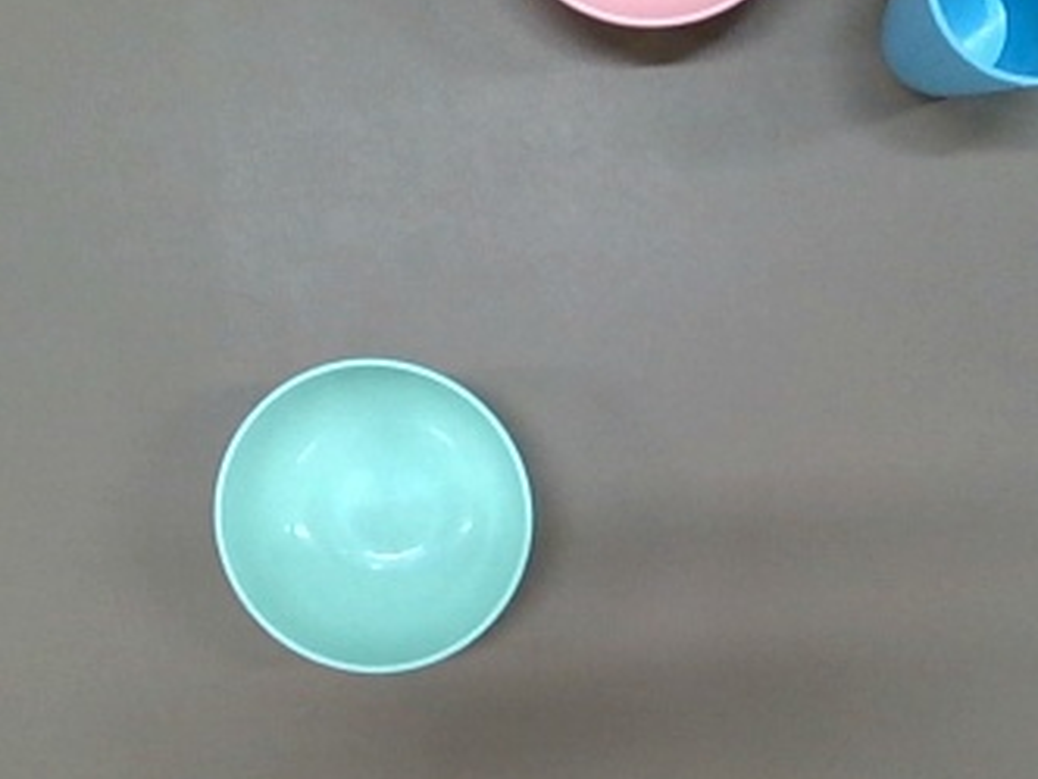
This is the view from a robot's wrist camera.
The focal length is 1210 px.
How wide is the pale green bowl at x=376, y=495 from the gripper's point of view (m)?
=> Just about 0.135 m.
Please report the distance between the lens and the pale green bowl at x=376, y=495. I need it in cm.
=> 55.5 cm from the camera.
